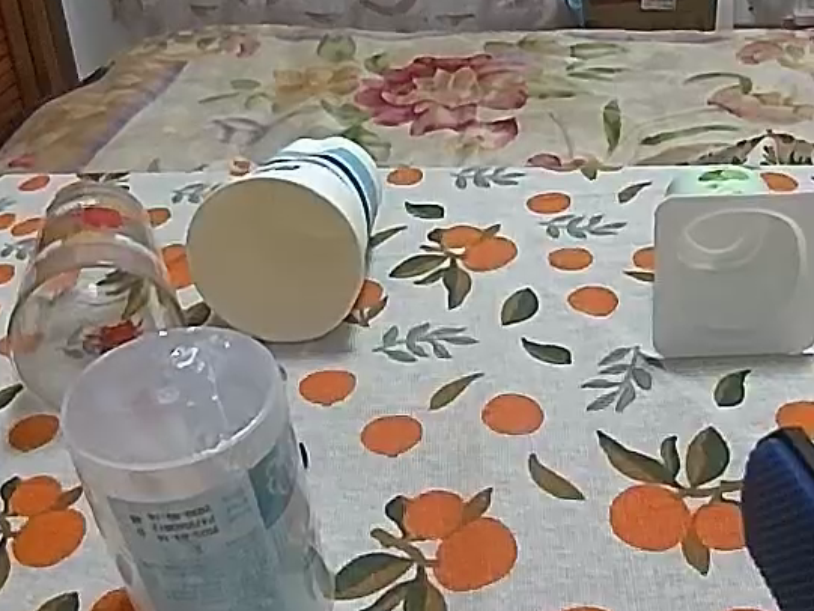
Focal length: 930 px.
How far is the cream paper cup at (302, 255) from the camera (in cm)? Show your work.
True span ≈ 6.7 cm
Edges: (252, 171), (341, 320)
Apparent span = √((341 - 252)² + (320 - 171)²) = 174 px
Depth = focal length × true span / apparent span = 930 × 6.7 / 174 = 35.8 cm
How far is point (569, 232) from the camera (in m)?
0.418
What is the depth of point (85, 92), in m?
1.389
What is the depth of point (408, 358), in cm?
34.9
